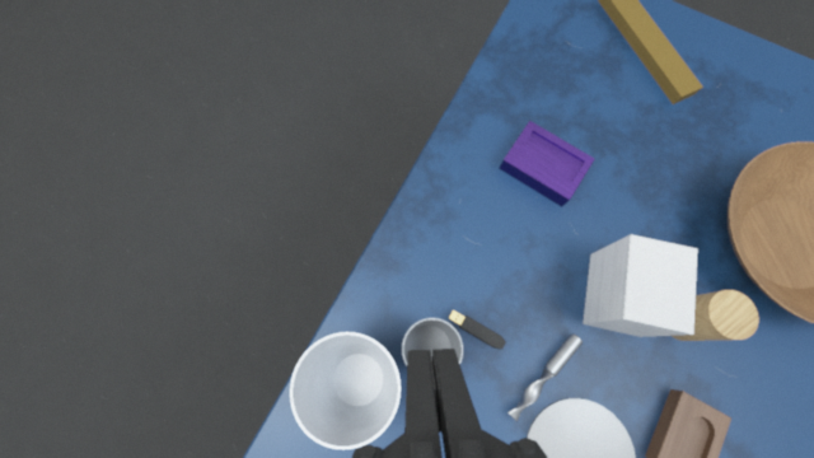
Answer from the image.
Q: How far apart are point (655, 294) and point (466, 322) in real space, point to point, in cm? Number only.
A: 15
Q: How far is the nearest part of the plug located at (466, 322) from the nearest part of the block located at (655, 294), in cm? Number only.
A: 7
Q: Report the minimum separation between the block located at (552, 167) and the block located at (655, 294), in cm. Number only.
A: 5
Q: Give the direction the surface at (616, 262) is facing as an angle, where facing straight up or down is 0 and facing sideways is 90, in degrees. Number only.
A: 90
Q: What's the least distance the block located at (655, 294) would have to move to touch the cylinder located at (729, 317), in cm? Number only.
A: 2
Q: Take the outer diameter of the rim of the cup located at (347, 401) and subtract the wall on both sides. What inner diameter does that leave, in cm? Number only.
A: 7
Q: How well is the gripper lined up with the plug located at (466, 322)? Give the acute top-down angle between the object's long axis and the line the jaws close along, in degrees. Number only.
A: 33
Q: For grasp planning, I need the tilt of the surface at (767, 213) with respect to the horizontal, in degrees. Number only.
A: 0
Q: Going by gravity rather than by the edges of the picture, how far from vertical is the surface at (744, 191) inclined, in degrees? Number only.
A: 45
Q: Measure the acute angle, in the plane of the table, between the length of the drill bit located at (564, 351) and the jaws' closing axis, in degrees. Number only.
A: 44
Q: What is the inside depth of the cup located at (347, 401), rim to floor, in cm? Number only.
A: 9
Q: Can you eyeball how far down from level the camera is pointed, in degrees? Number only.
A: 75
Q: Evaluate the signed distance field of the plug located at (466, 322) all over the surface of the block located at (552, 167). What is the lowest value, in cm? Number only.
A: 14
